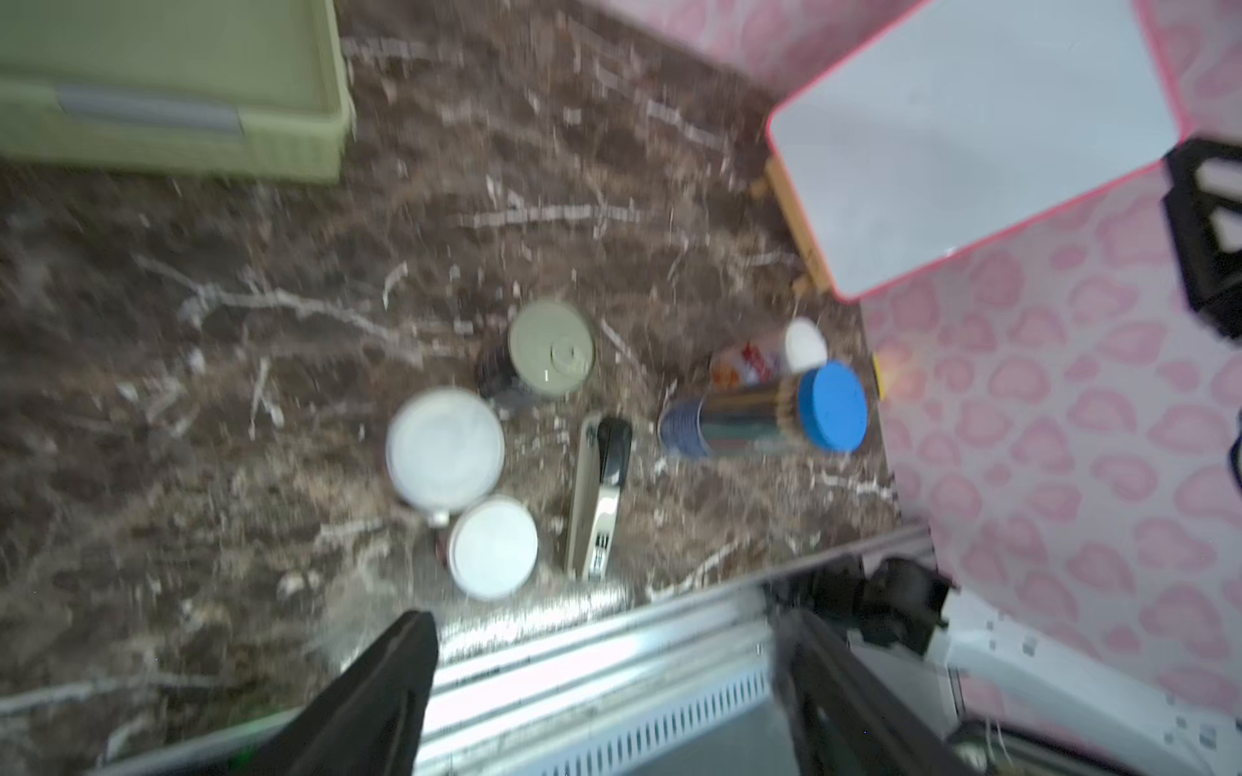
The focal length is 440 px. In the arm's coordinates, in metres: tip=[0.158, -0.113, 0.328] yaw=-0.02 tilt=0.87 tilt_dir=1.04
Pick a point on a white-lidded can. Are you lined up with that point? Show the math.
White-lidded can: pixel (786, 351)
Going straight down, the gripper lands at: (418, 545)
Offset right in the image ~ 0.318 m
Offset up in the image ~ 0.173 m
Image right, in the arm's axes = (cos(yaw), sin(yaw)) = (cos(-0.02), sin(-0.02)) = (1.000, -0.020)
Image up, in the arm's axes = (-sin(yaw), cos(yaw)) = (0.020, 1.000)
Move = offset right * image right + offset up * image up = 0.318 * (1.000, -0.020) + 0.173 * (0.020, 1.000) = (0.321, 0.167) m
New position = tip + move = (0.158, -0.113) + (0.321, 0.167) = (0.479, 0.054) m
Distance to move = sqrt(0.321**2 + 0.167**2) = 0.362 m
Lined up (within 0.02 m)? 0.362 >= 0.02, so no
